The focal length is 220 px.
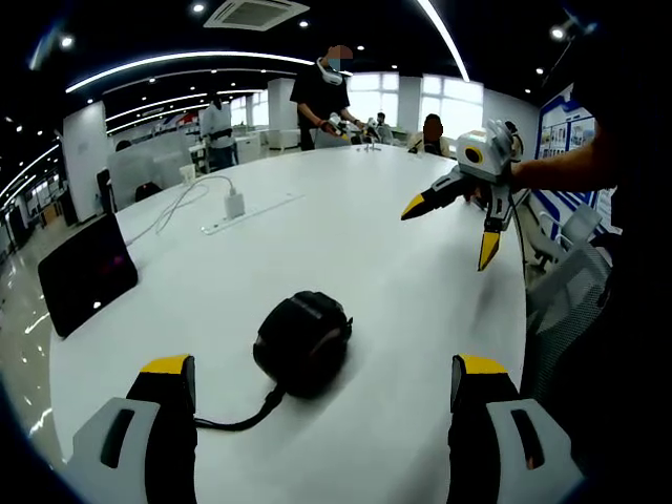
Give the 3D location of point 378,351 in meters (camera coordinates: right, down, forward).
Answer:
(0.054, 0.106, 0.229)

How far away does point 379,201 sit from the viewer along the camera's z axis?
59.8cm

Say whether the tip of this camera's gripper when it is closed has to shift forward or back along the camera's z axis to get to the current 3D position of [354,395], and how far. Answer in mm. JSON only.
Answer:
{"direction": "forward", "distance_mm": 72}

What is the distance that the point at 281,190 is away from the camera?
662mm

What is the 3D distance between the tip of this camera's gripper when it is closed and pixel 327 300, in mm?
67

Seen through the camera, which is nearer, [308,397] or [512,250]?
[308,397]

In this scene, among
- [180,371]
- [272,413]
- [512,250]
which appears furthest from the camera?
[512,250]

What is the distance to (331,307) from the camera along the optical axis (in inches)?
6.78

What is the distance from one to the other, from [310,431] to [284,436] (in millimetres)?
25

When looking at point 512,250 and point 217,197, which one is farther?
point 217,197

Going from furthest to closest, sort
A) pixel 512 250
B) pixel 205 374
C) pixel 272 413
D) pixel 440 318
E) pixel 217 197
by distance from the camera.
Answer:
pixel 217 197 → pixel 512 250 → pixel 440 318 → pixel 205 374 → pixel 272 413

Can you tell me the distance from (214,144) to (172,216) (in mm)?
2533

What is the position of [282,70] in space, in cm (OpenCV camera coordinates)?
(-126.1, -491.3, 425.2)

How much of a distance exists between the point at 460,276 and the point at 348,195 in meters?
0.396

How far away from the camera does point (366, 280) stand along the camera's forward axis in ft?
1.061

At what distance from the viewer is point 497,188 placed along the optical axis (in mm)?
232

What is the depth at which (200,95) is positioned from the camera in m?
4.047

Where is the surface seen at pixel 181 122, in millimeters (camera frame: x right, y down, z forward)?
(-4024, -3611, 4144)

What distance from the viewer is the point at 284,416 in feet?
0.546

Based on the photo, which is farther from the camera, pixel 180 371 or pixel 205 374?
pixel 205 374

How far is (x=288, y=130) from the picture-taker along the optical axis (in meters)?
5.081

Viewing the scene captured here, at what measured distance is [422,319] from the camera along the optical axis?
0.263 m

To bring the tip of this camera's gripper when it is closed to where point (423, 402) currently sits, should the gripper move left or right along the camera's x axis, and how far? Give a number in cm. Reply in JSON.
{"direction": "right", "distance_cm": 9.1}

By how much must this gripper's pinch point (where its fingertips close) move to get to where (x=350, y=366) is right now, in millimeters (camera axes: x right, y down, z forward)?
(17, 58, 98)

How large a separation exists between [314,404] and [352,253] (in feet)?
0.840

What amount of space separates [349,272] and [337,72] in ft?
5.610

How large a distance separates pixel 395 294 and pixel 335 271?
0.098 meters
